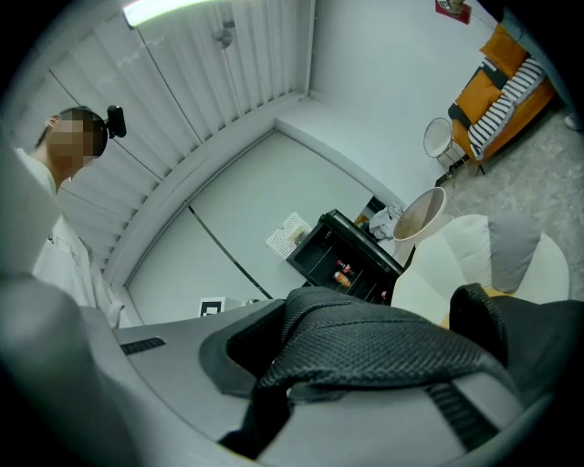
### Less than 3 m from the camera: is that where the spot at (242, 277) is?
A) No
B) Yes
B

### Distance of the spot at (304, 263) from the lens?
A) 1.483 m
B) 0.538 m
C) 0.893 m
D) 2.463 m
C

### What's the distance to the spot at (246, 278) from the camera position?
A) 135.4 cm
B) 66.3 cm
A

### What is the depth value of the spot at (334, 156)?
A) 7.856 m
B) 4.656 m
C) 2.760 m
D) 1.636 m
D

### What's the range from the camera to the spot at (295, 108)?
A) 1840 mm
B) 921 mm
A

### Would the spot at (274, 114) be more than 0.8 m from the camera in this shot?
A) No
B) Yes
B

